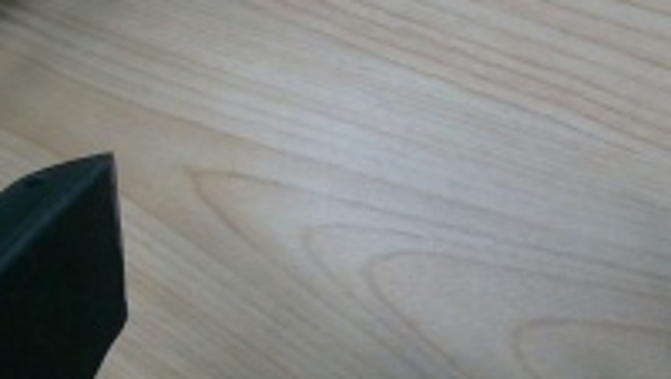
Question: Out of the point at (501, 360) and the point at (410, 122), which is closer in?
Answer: The point at (501, 360).

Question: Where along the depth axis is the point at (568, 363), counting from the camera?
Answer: 12.3 cm.

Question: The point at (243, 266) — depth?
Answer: 14.7 cm.

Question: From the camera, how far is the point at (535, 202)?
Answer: 14.1 cm.

